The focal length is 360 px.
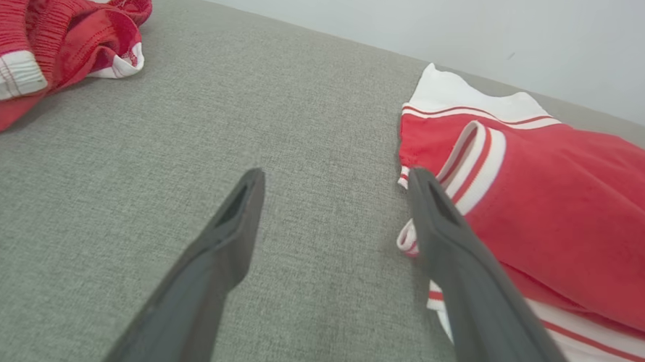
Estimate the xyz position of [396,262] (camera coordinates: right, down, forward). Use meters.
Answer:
(0.040, 0.044, 0.187)

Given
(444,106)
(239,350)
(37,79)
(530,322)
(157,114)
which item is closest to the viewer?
(530,322)

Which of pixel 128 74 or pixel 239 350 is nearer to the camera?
pixel 239 350

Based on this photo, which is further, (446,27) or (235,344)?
(446,27)

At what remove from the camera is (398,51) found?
23.12 inches

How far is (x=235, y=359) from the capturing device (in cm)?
14.8

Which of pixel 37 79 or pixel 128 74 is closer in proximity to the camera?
pixel 37 79

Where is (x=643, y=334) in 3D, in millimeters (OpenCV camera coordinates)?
(169, 81, 171)

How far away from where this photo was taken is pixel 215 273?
2.96 inches

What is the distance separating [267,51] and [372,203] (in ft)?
0.664

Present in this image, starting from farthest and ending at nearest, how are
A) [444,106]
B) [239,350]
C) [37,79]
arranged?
[444,106] → [37,79] → [239,350]

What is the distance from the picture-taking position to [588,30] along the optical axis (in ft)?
1.705

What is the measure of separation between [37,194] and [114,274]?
0.066 metres

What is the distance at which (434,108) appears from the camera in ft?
0.925

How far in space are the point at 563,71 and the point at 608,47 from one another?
0.072m

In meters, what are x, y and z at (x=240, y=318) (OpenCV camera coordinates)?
(-0.037, 0.062, 0.158)

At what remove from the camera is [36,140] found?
20.0 cm

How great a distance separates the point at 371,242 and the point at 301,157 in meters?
0.073

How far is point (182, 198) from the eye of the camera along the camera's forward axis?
19.1 centimetres

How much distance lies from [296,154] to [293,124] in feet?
0.103

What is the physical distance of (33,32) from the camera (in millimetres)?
216

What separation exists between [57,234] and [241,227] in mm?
137

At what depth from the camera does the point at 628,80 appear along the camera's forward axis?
21.76 inches
